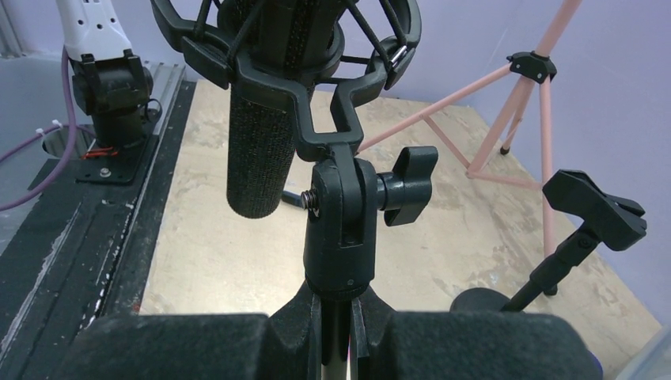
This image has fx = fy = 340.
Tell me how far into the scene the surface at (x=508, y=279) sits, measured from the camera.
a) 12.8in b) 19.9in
b
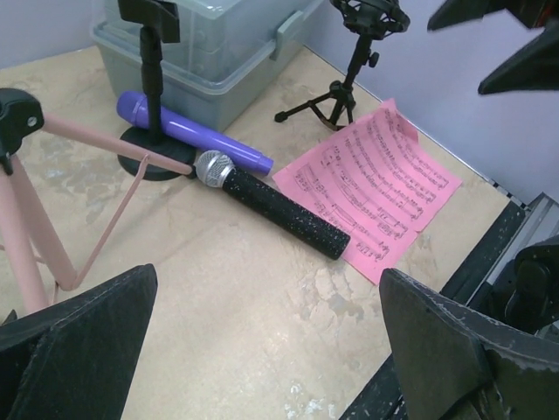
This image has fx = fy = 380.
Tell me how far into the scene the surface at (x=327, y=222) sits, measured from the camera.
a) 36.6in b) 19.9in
b
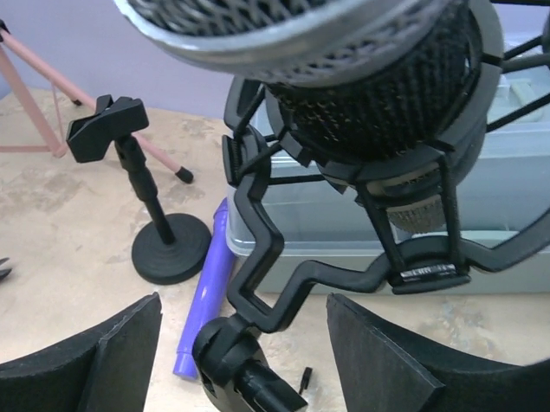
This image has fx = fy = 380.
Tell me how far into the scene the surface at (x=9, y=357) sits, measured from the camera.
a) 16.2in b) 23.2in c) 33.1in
a
